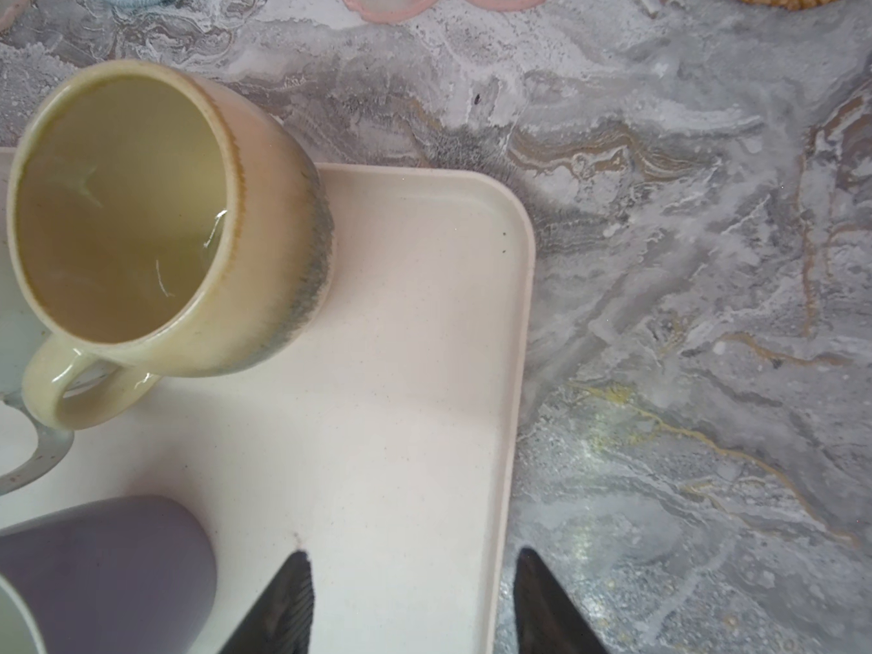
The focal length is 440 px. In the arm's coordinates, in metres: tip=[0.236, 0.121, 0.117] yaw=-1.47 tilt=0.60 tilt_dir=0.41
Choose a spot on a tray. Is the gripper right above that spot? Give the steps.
Tray: pixel (343, 453)
Spot straight below the gripper: (452, 470)
Gap right in the picture ~ -0.052 m
Gap up in the picture ~ 0.005 m
Picture right, in the arm's axes = (cos(yaw), sin(yaw)) = (cos(-1.47), sin(-1.47)) = (0.101, -0.995)
Picture up, in the arm's axes = (-sin(yaw), cos(yaw)) = (0.995, 0.101)
Move = gap right * picture right + gap up * picture up = -0.052 * (0.101, -0.995) + 0.005 * (0.995, 0.101) = (0.000, 0.052) m
Goal = tip + move = (0.236, 0.121) + (0.000, 0.052) = (0.236, 0.173) m
Length of the move = sqrt(0.000**2 + 0.052**2) = 0.052 m
Lined up (within 0.02 m)? 0.052 >= 0.02, so no
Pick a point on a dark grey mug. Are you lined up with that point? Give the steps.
Dark grey mug: pixel (33, 625)
Spot straight below the gripper: (452, 470)
Gap right in the picture ~ -0.122 m
Gap up in the picture ~ -0.031 m
Picture right, in the arm's axes = (cos(yaw), sin(yaw)) = (cos(-1.47), sin(-1.47)) = (0.101, -0.995)
Picture up, in the arm's axes = (-sin(yaw), cos(yaw)) = (0.995, 0.101)
Move = gap right * picture right + gap up * picture up = -0.122 * (0.101, -0.995) + (-0.031) * (0.995, 0.101) = (-0.043, 0.118) m
Goal = tip + move = (0.236, 0.121) + (-0.043, 0.118) = (0.193, 0.239) m
Length of the move = sqrt((-0.043)**2 + 0.118**2) = 0.126 m
Lined up (within 0.02 m)? 0.126 >= 0.02, so no
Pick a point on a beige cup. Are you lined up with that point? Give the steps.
Beige cup: pixel (167, 209)
Spot straight below the gripper: (452, 470)
Gap right in the picture ~ -0.117 m
Gap up in the picture ~ 0.107 m
Picture right, in the arm's axes = (cos(yaw), sin(yaw)) = (cos(-1.47), sin(-1.47)) = (0.101, -0.995)
Picture up, in the arm's axes = (-sin(yaw), cos(yaw)) = (0.995, 0.101)
Move = gap right * picture right + gap up * picture up = -0.117 * (0.101, -0.995) + 0.107 * (0.995, 0.101) = (0.095, 0.127) m
Goal = tip + move = (0.236, 0.121) + (0.095, 0.127) = (0.331, 0.248) m
Length of the move = sqrt(0.095**2 + 0.127**2) = 0.159 m
Lined up (within 0.02 m)? 0.159 >= 0.02, so no
